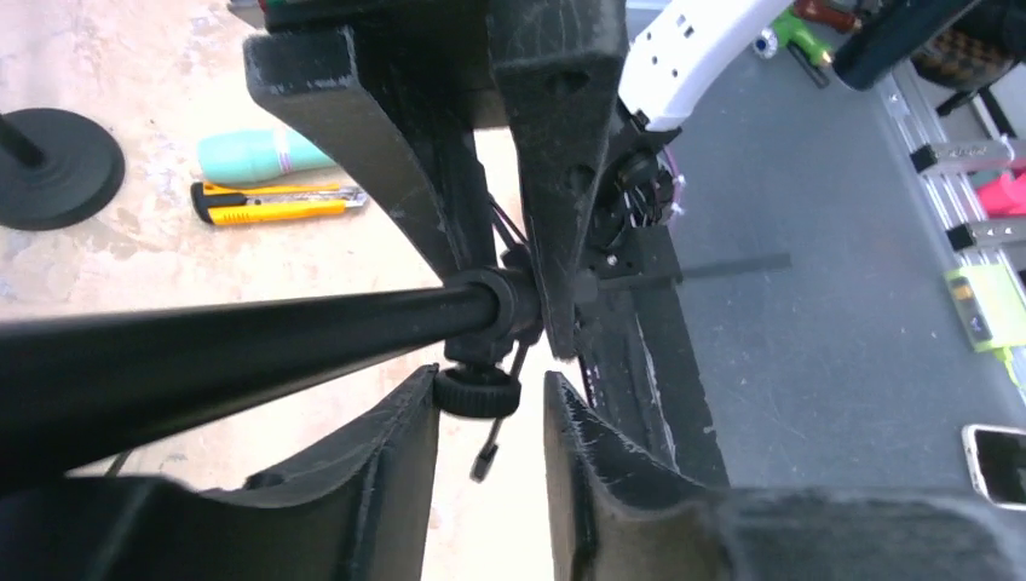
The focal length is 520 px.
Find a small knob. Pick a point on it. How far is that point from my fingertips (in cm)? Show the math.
Where the fingertips would meet: pixel (493, 380), depth ~ 14.8 cm
Small knob: pixel (476, 393), depth ~ 11.9 cm
Forward = object depth - fingertip depth = 11.9 - 14.8 = -2.9 cm
Right of the fingertips ~ -0.2 cm
Down from the fingertips ~ -0.2 cm
Straight-line distance = sqrt(forward**2 + right**2 + down**2) = sqrt((-2.9)**2 + (-0.2)**2 + (-0.2)**2) = 2.9 cm
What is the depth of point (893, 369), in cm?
55.6
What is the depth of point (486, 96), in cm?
12.7
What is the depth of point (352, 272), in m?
0.46
